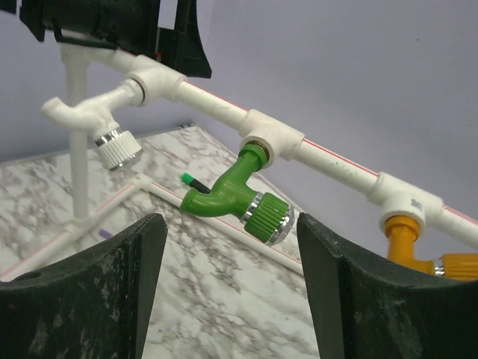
If this photo were flipped vertically, which side of the green faucet at (266, 216) would the orange-yellow faucet at (402, 228) appear on, left or right? Right.
If the column index for the green faucet at (266, 216) were accidentally copied from the orange-yellow faucet at (402, 228), would it be too large or too small, with columns numbered left to right? Too large.
